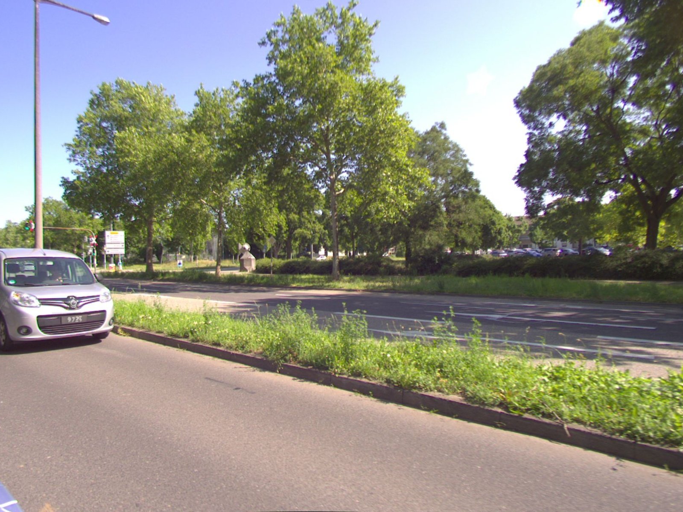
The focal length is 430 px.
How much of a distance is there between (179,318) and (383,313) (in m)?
5.40

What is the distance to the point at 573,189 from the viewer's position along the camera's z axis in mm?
21279

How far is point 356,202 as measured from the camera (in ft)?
94.4

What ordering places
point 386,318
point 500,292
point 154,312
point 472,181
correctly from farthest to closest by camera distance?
point 472,181, point 500,292, point 386,318, point 154,312

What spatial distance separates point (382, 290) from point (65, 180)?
3476 cm

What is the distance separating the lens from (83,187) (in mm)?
35074

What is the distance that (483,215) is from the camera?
109 feet

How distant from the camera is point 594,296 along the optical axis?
591 inches

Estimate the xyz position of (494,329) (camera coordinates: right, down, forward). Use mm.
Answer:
(3080, 1446, 8917)

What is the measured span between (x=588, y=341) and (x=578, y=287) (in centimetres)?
942

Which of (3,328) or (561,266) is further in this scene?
(561,266)

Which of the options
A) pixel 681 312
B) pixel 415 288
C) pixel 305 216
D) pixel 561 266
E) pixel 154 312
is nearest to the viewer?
pixel 154 312

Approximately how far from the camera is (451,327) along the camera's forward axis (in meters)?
9.12

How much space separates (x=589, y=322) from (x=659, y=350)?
2805 millimetres

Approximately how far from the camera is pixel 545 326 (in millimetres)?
9330

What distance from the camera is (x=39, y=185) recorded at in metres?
14.9

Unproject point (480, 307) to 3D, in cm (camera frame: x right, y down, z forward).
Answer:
(414, 151, 1316)

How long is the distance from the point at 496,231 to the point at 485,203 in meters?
27.1

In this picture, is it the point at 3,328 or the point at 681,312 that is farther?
the point at 681,312

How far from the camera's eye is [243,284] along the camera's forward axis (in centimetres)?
2588

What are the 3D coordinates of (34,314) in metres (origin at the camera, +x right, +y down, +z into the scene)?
(-5.50, 1.03, 7.26)

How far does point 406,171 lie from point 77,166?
102 feet

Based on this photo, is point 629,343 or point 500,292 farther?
point 500,292
